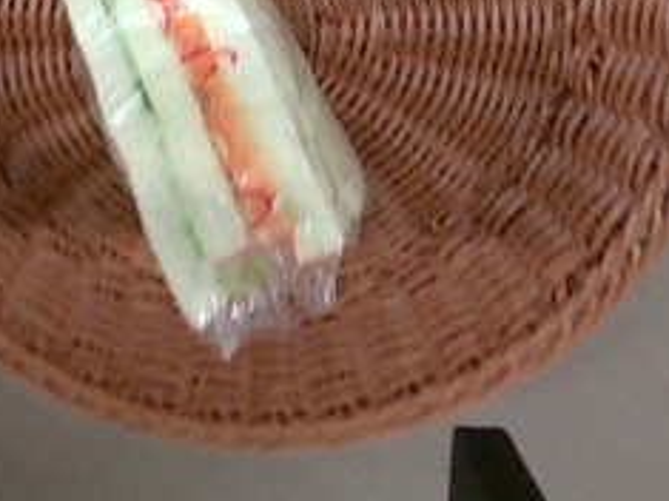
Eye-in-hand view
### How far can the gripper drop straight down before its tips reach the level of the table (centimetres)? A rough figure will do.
24

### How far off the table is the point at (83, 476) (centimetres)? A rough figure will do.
0

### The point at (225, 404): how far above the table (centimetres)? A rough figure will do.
5

